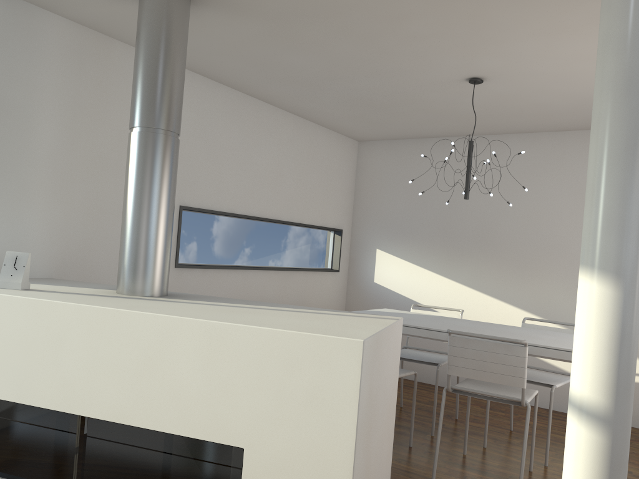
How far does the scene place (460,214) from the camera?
4815 mm

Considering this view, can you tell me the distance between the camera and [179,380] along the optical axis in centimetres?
183

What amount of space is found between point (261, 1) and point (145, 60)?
1.93 ft

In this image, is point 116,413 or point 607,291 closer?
point 607,291

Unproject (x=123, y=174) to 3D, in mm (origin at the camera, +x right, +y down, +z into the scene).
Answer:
(-1144, -465, 3225)

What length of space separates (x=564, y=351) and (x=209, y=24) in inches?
93.4

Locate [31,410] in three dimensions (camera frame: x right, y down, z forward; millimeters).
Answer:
(-1057, 576, 2031)

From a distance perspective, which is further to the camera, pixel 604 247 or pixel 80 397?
pixel 80 397

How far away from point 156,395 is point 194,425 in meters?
0.17

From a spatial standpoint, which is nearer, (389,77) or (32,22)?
(32,22)

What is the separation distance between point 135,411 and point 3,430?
60cm

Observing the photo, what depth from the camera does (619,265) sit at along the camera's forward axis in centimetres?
136

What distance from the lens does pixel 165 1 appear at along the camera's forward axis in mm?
2362

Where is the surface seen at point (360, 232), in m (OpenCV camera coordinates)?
(0.40, -0.20, 5.36)

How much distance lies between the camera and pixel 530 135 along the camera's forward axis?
4517 millimetres

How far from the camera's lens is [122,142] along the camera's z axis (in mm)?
3207

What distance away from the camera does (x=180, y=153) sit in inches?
140

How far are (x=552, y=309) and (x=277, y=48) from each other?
2.91 m

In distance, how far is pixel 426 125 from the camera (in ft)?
14.9

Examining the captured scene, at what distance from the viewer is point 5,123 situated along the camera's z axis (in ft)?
8.73

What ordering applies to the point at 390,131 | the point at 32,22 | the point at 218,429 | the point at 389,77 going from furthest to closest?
1. the point at 390,131
2. the point at 389,77
3. the point at 32,22
4. the point at 218,429

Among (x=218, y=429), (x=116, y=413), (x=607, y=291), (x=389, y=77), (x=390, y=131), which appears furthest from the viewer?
(x=390, y=131)

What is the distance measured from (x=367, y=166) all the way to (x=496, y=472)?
318 centimetres
